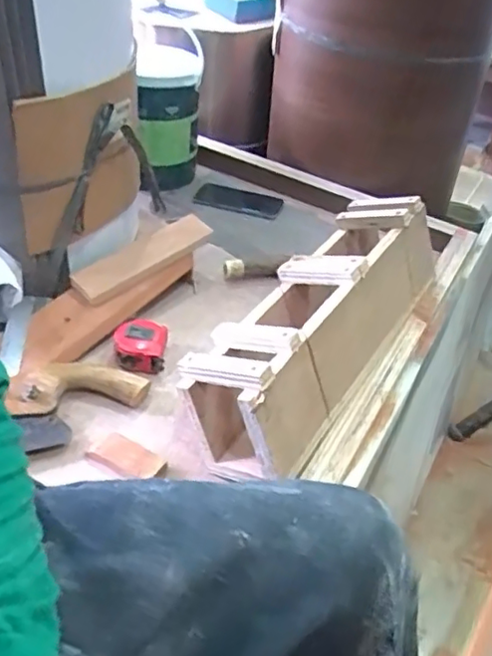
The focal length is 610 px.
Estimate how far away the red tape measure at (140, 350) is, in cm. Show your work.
Opposite edges: (140, 318), (140, 373)
Actual size ~ 7.0 cm
Size in the image = 373 - 318 = 55 px
Distance = focal length * actual size / size in the image = 610 * 7.0 / 55 = 77.6 cm
